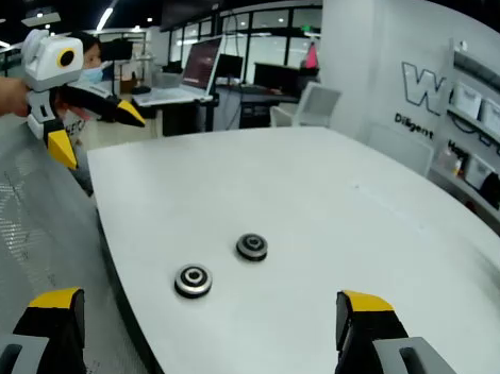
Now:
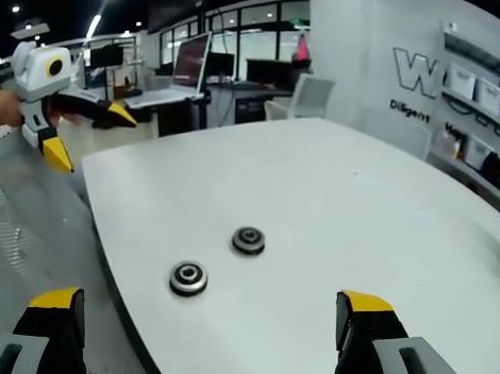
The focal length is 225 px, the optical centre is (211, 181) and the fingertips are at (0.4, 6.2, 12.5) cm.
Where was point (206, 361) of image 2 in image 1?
[209, 363]
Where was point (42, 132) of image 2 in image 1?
[47, 123]
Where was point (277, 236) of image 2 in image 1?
[279, 242]
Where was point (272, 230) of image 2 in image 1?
[275, 237]
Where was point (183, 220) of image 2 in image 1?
[188, 223]
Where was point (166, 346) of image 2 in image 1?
[170, 348]
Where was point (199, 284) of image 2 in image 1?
[203, 288]
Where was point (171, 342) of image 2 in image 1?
[175, 343]
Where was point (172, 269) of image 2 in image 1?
[178, 271]
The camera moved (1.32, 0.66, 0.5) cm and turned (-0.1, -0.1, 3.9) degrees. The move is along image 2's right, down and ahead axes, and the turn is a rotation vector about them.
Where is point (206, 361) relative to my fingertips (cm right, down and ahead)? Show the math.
In image 1: (209, 363)
Lens distortion: too large to triangulate
Depth ≈ 15.8 cm
Right of the camera ≈ -0.4 cm
Down from the camera ≈ 16.6 cm
Offset = (right, down, depth) - fingertips = (-0.4, 16.6, 15.8) - (0.4, 6.2, 12.5) = (-0.8, 10.4, 3.3) cm
If I closed now, would that point be between the fingertips? no
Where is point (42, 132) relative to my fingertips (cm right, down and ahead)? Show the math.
In image 1: (47, 123)
Lens distortion: too large to triangulate
Depth ≈ 20.0 cm
Right of the camera ≈ -19.4 cm
Down from the camera ≈ -5.7 cm
Offset = (right, down, depth) - fingertips = (-19.4, -5.7, 20.0) - (0.4, 6.2, 12.5) = (-19.8, -11.9, 7.5) cm
If I closed now, would that point be between the fingertips? no
